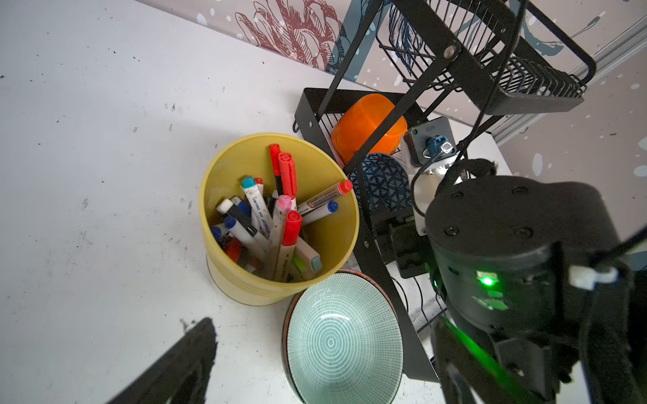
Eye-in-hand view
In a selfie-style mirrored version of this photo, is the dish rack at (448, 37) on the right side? no
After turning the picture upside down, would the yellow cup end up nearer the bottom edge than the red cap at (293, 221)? yes
